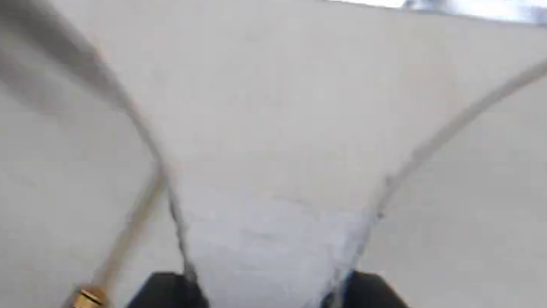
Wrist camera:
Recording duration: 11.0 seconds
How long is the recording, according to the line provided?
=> 11.0 seconds
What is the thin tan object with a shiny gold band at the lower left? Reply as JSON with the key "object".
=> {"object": "a thin stick or handle, possibly a paintbrush"}
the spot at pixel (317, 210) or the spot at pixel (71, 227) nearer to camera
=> spot at pixel (317, 210)
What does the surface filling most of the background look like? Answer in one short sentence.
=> It is a plain, pale grey-white surface.
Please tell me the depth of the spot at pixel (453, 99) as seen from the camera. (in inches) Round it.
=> 4
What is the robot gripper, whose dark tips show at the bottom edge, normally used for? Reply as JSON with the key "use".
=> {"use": "grasping and holding objects"}
